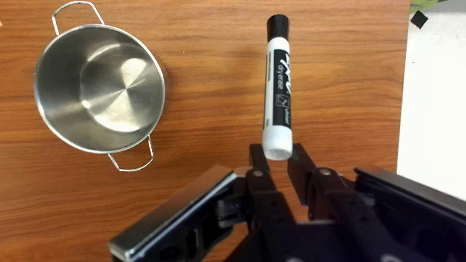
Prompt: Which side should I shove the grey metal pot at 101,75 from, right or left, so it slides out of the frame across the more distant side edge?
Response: Left.

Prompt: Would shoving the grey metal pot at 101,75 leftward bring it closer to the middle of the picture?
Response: No.

